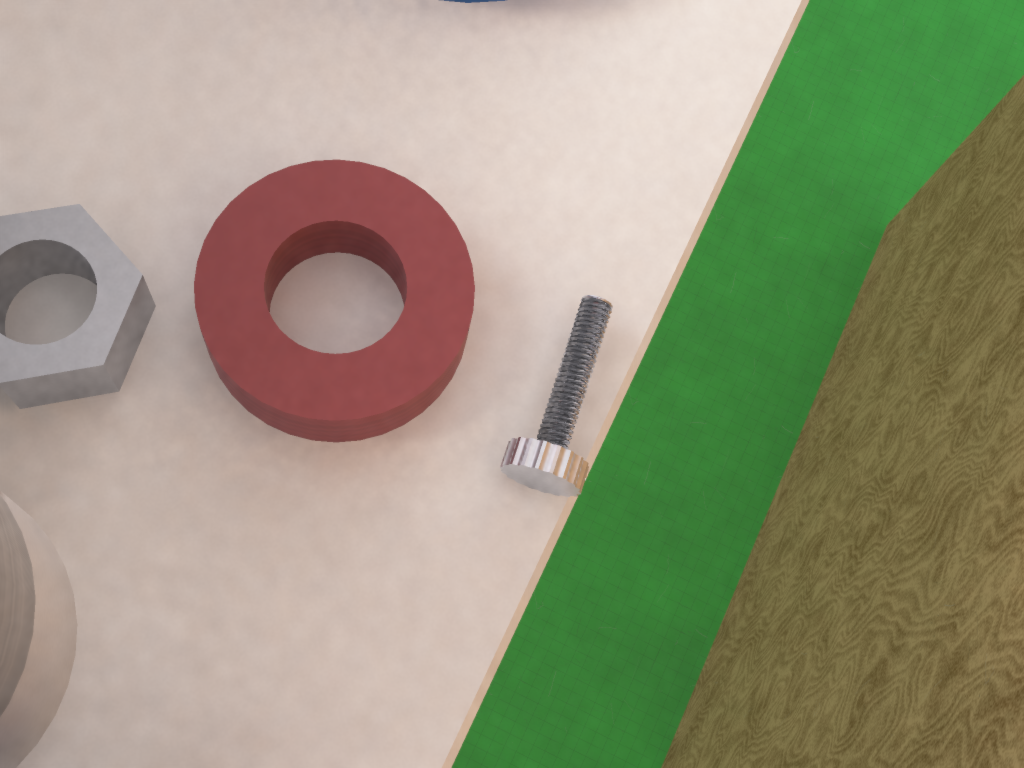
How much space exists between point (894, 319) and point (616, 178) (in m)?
0.578

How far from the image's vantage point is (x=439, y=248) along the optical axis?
310mm

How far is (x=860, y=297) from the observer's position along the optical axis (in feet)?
3.379

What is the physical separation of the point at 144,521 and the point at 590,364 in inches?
4.21

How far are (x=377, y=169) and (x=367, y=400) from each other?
56mm

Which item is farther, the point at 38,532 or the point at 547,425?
the point at 547,425

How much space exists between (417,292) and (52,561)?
3.83 inches

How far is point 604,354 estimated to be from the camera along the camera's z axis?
327 millimetres

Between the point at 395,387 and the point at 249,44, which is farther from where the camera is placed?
the point at 249,44

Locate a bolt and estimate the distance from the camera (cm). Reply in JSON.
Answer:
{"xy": [561, 412], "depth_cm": 30.9}

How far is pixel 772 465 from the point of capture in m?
0.998

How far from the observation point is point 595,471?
3.224ft

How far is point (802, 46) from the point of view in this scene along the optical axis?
1.106 meters

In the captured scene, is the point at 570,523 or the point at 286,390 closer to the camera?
the point at 286,390

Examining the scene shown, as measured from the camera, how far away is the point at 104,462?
0.307 m

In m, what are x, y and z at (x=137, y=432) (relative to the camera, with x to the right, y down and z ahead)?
(-0.086, 0.011, 0.310)

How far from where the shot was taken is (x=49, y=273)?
1.043ft

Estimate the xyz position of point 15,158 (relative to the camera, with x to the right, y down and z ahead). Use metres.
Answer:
(-0.119, -0.054, 0.326)
